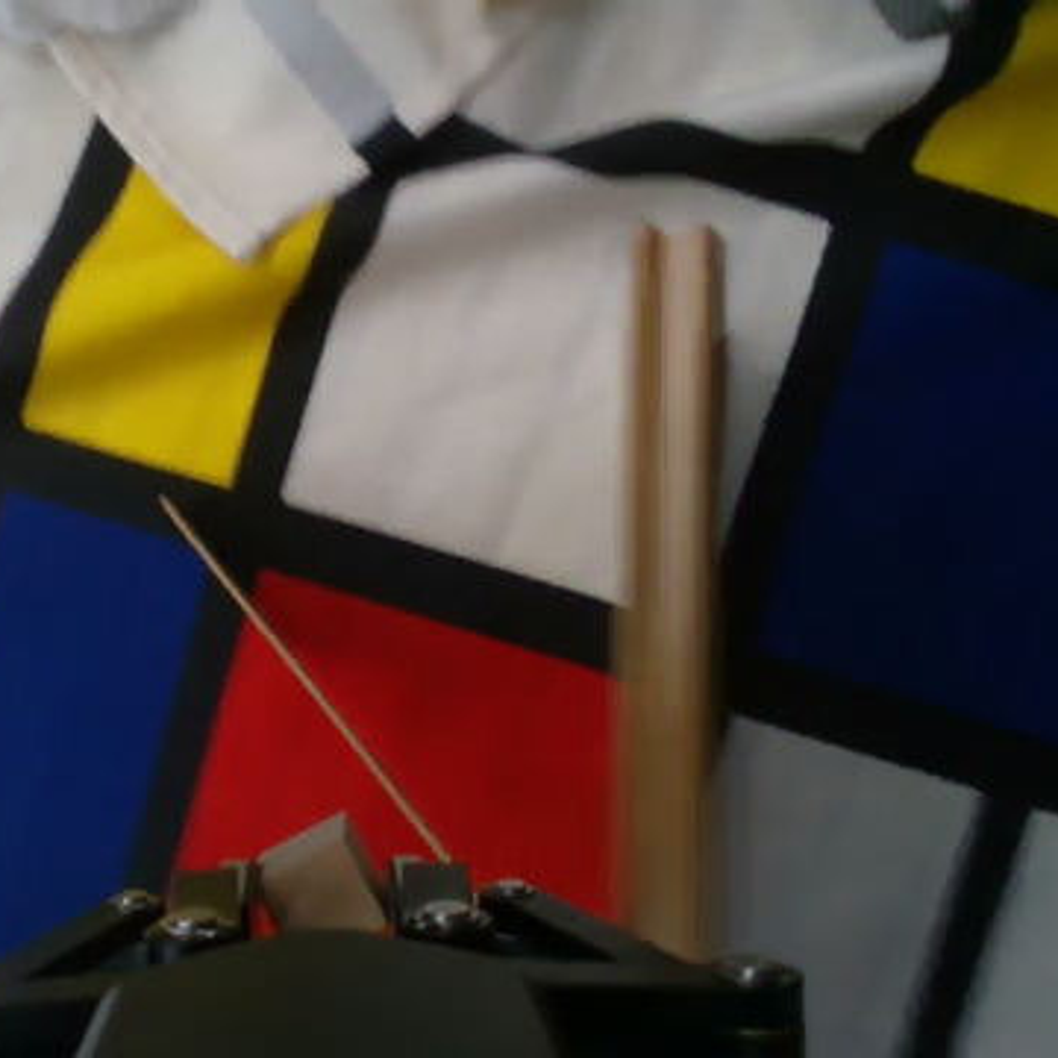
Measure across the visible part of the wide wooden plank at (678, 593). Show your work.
True size: about 1.7 cm
Edge pixels: (624, 593), (715, 593)
Apparent size = 715 - 624 = 91 px
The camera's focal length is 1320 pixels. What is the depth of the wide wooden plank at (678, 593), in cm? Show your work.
Depth = focal length * true size / apparent size = 1320 * 1.7 / 91 = 24.7 cm
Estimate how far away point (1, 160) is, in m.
0.499
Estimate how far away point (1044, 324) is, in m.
0.493
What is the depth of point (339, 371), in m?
0.503
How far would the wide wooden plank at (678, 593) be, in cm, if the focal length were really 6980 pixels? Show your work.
Depth = focal length * true size / apparent size = 6980 * 1.7 / 91 = 130.4 cm
